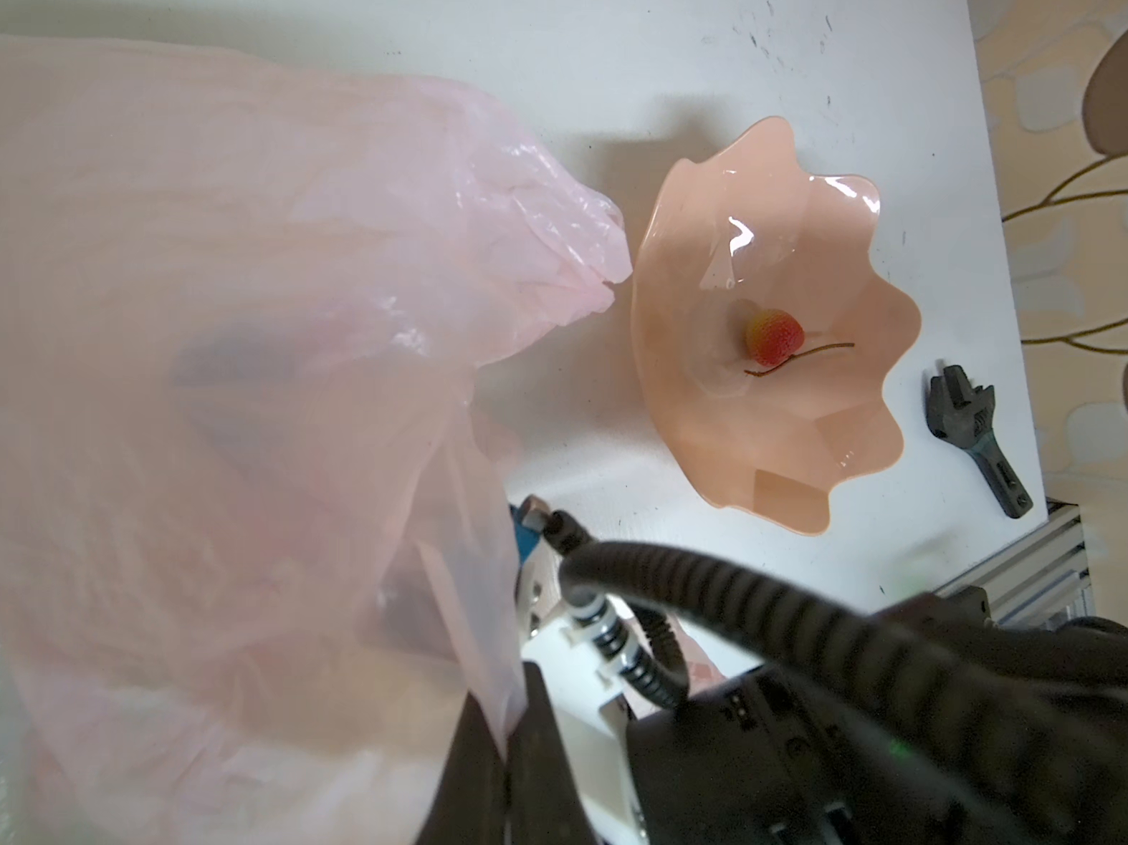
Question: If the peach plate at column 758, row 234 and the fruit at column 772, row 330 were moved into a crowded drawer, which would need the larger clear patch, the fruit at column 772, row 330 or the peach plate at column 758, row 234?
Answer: the peach plate

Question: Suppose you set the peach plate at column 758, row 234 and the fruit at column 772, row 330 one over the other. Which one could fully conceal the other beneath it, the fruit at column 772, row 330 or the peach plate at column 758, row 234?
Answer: the peach plate

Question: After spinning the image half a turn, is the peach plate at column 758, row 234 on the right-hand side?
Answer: no

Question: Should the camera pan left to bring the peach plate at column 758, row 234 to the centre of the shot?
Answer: no

